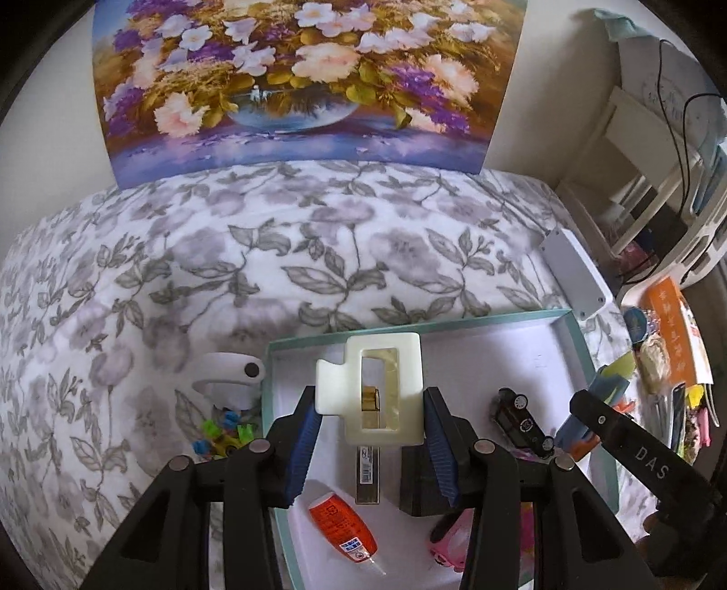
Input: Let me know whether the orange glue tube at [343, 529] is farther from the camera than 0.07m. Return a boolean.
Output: true
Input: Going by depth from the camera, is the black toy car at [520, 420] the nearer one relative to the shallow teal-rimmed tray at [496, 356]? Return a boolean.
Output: true
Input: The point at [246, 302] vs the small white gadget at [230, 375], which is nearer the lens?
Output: the small white gadget at [230, 375]
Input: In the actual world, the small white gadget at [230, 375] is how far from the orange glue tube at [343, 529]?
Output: approximately 0.121m
